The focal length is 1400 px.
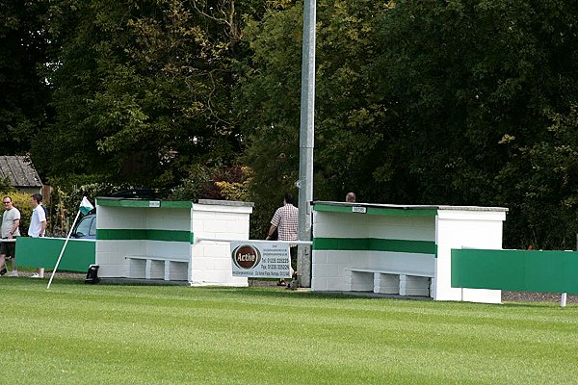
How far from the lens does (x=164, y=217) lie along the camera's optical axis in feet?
99.9

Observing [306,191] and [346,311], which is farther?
[306,191]

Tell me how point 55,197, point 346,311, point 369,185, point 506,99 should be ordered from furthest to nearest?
point 55,197, point 369,185, point 506,99, point 346,311

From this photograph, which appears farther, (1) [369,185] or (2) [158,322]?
(1) [369,185]

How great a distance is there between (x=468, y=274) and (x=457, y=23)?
38.8 ft

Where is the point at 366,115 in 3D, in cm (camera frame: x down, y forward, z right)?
(-217, 3956, 220)

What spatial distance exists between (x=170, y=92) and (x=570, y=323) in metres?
35.2

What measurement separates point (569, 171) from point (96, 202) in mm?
12033

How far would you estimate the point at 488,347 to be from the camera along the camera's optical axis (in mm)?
15148

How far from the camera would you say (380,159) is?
135 feet

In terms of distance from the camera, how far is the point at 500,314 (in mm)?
20750

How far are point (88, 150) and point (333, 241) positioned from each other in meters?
29.9

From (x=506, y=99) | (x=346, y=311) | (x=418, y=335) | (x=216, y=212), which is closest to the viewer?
(x=418, y=335)

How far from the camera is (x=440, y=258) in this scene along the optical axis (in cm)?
2431

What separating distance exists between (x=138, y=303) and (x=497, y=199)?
53.5 feet

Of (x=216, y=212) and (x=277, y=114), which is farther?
(x=277, y=114)

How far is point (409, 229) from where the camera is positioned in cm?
2630

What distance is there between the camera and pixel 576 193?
35.0 meters

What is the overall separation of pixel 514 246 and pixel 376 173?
5539 mm

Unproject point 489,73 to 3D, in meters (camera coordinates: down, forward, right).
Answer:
(-2.99, 35.09, 5.05)

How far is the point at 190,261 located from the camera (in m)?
28.2

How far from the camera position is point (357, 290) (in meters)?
27.0

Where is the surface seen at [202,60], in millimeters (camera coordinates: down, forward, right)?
(-4979, 52438, -3241)
